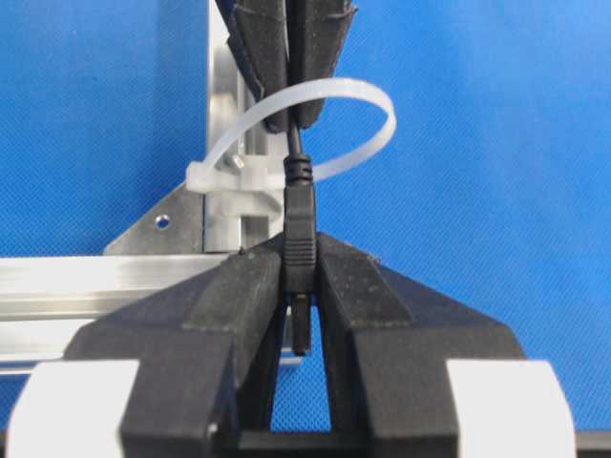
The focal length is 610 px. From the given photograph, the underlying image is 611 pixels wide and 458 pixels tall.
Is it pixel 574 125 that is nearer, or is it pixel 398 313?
pixel 398 313

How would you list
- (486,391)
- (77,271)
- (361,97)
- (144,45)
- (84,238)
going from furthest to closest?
1. (144,45)
2. (84,238)
3. (77,271)
4. (361,97)
5. (486,391)

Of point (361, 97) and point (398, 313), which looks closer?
point (398, 313)

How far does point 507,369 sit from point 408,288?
3.2cm

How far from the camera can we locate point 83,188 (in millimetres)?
207

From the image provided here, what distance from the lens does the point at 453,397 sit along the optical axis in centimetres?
6.4

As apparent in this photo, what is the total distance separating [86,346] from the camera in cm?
7.2

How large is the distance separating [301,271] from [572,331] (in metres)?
0.116

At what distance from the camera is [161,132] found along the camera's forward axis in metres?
0.218

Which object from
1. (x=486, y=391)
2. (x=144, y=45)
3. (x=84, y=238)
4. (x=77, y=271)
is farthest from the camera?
(x=144, y=45)

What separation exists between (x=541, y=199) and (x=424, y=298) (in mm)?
151

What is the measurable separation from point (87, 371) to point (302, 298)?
2.92 inches

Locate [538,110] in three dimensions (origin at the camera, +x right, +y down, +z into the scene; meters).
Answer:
(0.097, -0.045, 0.240)

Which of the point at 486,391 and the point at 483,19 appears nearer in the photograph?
the point at 486,391

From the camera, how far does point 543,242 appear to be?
0.216 meters

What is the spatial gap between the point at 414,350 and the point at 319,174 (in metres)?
0.109

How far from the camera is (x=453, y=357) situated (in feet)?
0.227

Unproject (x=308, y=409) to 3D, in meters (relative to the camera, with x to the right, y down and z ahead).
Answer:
(0.004, 0.056, 0.185)

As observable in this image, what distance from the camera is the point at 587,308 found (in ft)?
0.681

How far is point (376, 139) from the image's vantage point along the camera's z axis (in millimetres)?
158

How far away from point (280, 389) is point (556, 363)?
91mm

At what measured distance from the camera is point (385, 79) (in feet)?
0.783

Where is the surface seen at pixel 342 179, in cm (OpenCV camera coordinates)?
(1.7, -1.6, 21.8)
